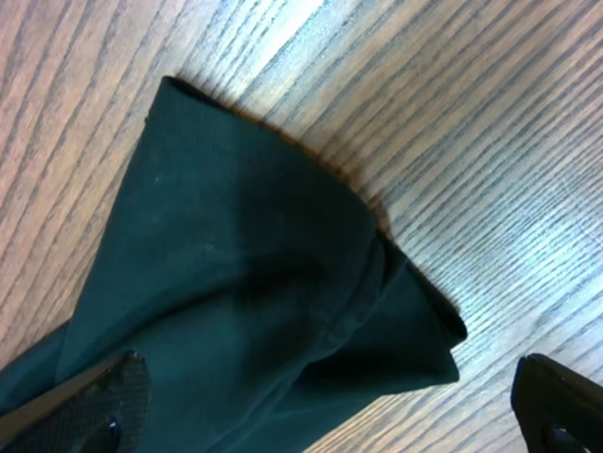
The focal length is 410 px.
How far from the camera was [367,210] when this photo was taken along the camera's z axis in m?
0.171

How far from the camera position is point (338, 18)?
5.67 inches

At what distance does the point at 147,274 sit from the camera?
0.195 m

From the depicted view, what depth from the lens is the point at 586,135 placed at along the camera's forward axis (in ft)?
0.477

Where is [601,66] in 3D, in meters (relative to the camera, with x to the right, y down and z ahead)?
(0.106, -0.057, 0.136)

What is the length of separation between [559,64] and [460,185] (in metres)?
0.055

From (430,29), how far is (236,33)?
0.070 meters

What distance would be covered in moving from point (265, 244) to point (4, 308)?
0.505 feet

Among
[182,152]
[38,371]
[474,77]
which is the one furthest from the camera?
[38,371]

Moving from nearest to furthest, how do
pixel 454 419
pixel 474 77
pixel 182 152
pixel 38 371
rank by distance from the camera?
pixel 474 77 → pixel 182 152 → pixel 454 419 → pixel 38 371

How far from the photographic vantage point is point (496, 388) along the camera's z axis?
20.0 cm

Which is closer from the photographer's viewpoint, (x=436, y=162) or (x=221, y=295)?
(x=436, y=162)

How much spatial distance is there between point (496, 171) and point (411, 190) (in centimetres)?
3.4

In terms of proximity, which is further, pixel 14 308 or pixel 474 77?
pixel 14 308

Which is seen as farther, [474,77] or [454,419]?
[454,419]

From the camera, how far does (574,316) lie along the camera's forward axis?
0.177 meters

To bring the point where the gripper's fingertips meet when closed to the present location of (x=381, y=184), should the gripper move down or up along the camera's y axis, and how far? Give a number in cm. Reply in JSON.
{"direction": "up", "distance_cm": 5.2}

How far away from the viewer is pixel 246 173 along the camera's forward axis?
16.9 centimetres

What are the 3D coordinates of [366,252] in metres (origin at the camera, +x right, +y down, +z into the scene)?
(0.028, 0.011, 0.173)

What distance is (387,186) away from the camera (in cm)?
16.6

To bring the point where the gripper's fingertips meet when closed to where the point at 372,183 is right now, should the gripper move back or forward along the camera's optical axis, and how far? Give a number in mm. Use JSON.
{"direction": "forward", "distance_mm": 72}

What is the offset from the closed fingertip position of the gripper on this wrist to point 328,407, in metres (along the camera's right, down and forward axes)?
(0.007, 0.059, 0.115)

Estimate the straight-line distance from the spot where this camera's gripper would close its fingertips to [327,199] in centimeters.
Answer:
8.7

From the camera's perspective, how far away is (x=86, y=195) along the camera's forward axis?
0.190 m

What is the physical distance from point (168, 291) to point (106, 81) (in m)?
0.095

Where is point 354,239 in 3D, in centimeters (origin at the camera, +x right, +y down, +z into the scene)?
(2.3, 0.6, 17.2)

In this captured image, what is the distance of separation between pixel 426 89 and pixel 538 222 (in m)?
0.072
